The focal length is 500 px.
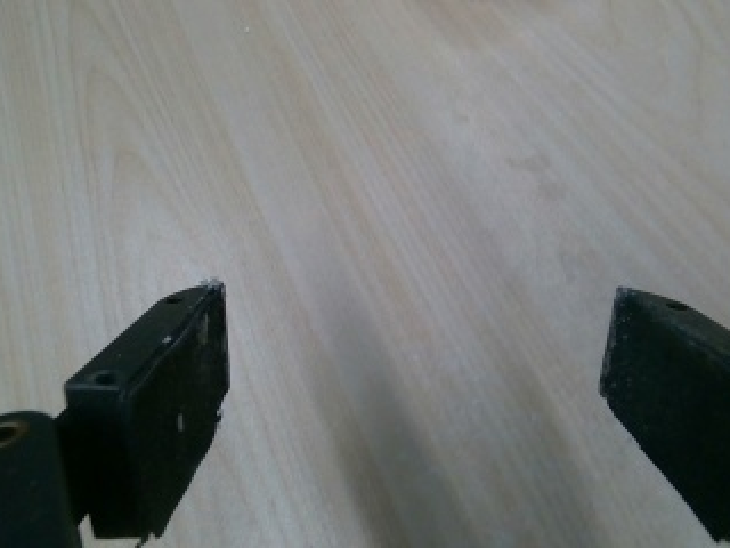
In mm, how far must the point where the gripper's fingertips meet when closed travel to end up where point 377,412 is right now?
37

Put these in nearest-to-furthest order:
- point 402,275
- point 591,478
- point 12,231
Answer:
1. point 591,478
2. point 402,275
3. point 12,231

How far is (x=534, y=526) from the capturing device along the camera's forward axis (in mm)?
121

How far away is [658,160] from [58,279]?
19.1 centimetres

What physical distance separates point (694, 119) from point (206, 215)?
0.153 m

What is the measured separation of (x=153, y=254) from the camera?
159 mm

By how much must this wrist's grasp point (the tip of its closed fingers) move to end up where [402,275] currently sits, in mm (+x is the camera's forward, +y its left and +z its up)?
(33, -2, 8)

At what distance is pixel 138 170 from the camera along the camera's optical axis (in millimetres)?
171

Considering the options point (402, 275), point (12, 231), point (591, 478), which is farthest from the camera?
point (12, 231)

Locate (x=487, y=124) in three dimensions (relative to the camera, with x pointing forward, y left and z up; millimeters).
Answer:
(156, -38, 47)

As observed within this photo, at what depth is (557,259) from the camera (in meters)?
0.140

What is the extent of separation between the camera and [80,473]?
65 millimetres

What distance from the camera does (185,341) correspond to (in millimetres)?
77

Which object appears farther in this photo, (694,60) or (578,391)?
(694,60)

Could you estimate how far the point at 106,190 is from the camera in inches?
6.69

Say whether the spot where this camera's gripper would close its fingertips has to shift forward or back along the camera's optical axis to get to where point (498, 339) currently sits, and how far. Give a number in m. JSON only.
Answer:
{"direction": "forward", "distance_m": 0.023}

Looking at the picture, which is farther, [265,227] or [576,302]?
[265,227]

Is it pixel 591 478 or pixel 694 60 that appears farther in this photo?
pixel 694 60

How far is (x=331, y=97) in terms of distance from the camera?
167mm

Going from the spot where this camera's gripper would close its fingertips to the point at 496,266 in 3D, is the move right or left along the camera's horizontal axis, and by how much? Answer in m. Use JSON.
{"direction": "right", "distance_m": 0.028}

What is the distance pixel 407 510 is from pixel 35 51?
217mm

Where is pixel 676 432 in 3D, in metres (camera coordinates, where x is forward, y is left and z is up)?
(0.077, -0.049, -0.025)

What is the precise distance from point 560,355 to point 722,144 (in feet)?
0.259

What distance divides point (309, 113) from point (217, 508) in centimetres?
12.4

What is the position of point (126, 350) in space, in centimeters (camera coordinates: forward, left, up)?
(7.1, 3.4, -1.1)

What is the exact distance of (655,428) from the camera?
0.268ft

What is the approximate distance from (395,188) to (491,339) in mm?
54
